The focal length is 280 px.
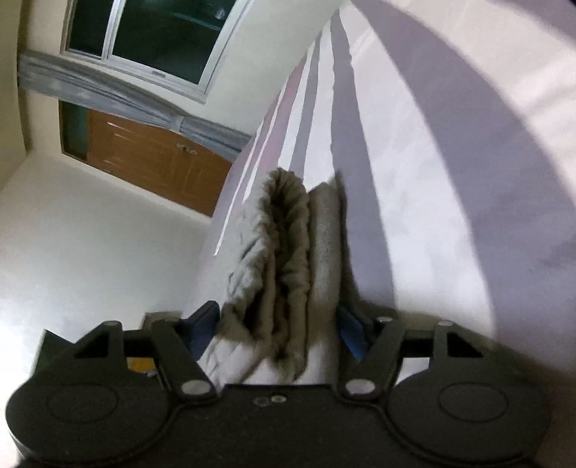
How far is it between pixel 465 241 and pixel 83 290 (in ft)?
8.274

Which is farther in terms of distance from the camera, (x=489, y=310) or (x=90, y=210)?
(x=90, y=210)

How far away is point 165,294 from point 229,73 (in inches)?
73.25

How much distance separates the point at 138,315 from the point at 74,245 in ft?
2.879

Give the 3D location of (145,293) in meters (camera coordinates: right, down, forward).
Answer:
(-1.237, 0.513, 2.135)

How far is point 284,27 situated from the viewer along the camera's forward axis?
1.309 meters

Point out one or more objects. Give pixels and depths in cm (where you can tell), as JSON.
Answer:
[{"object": "pants", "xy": [287, 258], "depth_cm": 16.2}, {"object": "bedsheet", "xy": [417, 176], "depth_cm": 13.8}, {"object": "window", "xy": [156, 30]}]

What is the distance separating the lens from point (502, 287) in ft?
0.244

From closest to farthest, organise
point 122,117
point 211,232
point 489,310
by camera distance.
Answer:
point 489,310
point 211,232
point 122,117

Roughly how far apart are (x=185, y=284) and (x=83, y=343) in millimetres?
2524

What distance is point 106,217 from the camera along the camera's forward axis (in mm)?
2224

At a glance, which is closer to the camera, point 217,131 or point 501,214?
point 501,214

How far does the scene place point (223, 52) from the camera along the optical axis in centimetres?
148.1

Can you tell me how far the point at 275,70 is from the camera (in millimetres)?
1538

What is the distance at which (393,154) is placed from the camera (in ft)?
0.542

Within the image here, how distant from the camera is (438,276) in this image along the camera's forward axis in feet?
0.340

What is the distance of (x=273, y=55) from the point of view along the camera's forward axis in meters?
1.465

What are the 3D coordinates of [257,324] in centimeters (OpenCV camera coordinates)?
(-1.5, 4.4, 13.0)
